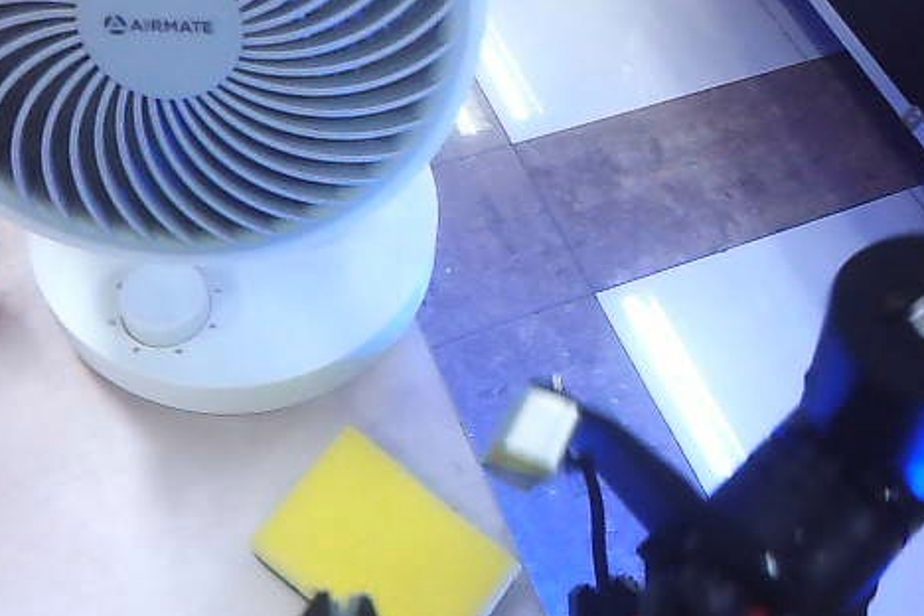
Suppose someone at the camera is told the cleaning sponge is rightward of the white fan. Were they told the truth? yes
Would the white fan be right of centre in a horizontally flipped copy of this image? yes
Reading the picture as a north-up map, is the white fan further north than the cleaning sponge? yes
